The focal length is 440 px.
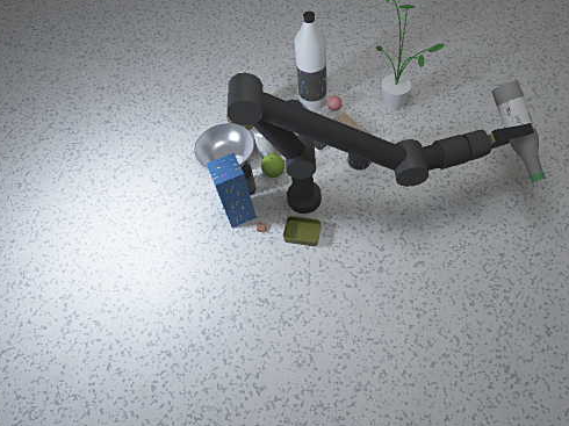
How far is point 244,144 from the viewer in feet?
4.316

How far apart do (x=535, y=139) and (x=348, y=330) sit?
1.971ft

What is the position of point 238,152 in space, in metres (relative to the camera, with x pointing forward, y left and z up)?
(1.315, 0.135, 0.181)

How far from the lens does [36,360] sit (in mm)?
1056

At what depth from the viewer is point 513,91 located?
973 millimetres

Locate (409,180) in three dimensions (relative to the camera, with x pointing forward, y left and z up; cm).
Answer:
(95.0, -27.1, 7.1)

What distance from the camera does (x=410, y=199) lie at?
118.4 cm

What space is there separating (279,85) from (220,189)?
57.2cm

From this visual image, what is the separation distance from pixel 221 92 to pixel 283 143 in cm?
58.8

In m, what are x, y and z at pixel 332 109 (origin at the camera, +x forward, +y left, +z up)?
(1.352, -0.149, 0.320)

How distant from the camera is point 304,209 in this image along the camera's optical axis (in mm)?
1167

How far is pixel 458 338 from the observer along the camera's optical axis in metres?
0.989

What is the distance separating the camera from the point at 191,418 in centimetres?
96.0

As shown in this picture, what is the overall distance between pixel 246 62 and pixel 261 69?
0.221ft

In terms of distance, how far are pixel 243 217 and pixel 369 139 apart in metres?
0.417

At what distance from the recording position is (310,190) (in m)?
1.141

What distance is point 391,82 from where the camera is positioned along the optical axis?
1303 mm

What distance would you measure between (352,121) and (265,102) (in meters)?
0.513
